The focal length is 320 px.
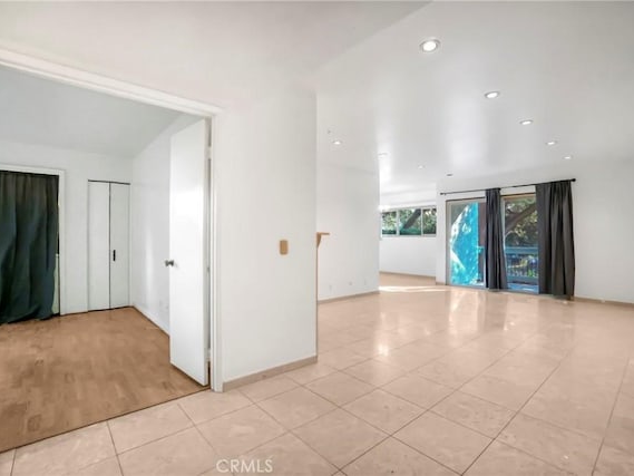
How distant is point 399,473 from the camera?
64.7 inches

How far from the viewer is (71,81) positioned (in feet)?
6.54

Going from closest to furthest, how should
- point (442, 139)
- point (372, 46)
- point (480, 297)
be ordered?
point (372, 46) < point (442, 139) < point (480, 297)

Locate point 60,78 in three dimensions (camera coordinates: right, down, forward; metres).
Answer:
(-1.58, -0.98, 1.95)

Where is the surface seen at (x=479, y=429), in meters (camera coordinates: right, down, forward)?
(1.04, 1.23, 2.01)

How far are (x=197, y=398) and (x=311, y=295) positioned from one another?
1.28m

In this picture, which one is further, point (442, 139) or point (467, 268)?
point (467, 268)

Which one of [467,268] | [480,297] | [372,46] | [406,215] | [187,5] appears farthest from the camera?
[406,215]

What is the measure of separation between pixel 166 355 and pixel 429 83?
379 cm

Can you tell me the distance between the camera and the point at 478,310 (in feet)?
17.7

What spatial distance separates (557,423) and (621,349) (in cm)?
229

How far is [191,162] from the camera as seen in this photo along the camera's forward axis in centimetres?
282

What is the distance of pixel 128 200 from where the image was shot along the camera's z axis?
5.68 meters

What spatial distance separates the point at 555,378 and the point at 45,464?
12.2ft

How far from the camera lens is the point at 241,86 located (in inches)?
88.2

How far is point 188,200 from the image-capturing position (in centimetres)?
285

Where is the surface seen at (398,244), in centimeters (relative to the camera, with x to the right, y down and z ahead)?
(265, 22, 1023)

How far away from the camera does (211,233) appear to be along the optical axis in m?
2.61

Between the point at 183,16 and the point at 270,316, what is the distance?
2.19 metres

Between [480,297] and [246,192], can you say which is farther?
[480,297]

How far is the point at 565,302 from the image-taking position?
6.00 meters

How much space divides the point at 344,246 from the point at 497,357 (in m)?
3.60

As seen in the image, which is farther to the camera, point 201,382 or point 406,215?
point 406,215
